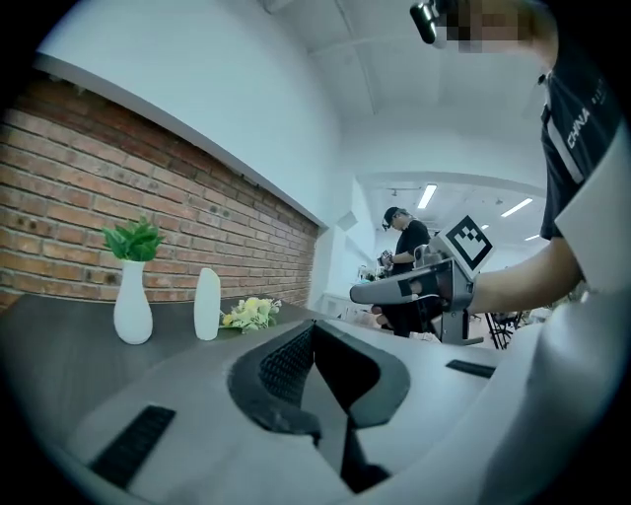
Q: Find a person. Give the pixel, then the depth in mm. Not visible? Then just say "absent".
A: (406, 248), 1195 mm
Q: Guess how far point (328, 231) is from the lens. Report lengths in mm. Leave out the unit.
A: 1586
